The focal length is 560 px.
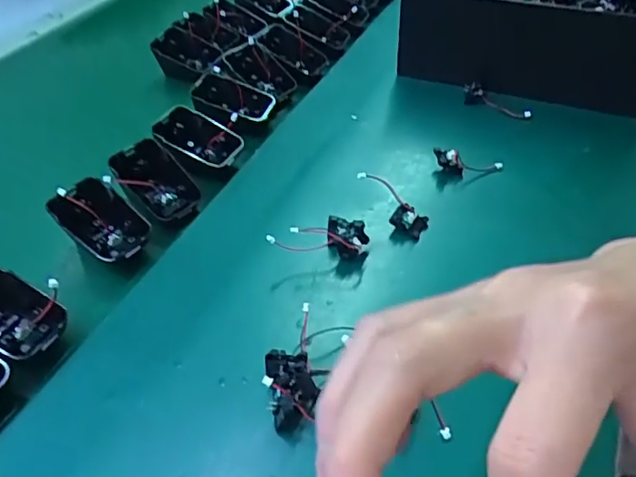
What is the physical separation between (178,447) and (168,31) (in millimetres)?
470

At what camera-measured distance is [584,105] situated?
496 mm

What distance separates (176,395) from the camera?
31.9 centimetres

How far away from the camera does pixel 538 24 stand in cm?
47.5

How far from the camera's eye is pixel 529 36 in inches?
19.01

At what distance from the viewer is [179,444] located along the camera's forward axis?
297 mm

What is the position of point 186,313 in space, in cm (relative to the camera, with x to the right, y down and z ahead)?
(-8.7, 4.9, 36.5)

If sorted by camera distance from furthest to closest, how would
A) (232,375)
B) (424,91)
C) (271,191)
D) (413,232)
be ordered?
(424,91) > (271,191) > (413,232) > (232,375)

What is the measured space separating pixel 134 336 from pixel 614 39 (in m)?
0.438

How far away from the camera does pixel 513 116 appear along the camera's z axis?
0.487 m

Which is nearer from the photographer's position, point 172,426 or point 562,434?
point 562,434

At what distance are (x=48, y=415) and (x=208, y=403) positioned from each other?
0.098 m

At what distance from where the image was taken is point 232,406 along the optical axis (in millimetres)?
308

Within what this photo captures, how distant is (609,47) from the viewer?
0.462 m

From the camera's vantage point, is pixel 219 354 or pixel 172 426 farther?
pixel 219 354

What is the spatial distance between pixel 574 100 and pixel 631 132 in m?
0.060

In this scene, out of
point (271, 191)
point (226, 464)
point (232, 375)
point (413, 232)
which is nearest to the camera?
point (226, 464)

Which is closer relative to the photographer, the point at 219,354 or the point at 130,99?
the point at 219,354

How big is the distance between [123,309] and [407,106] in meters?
0.313

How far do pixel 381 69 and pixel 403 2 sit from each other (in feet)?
0.214

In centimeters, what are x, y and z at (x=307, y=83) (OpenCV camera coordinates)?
(-1.1, -16.0, 57.1)

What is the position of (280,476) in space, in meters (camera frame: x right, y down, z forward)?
(-0.019, 0.119, 0.277)

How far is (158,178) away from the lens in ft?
1.444
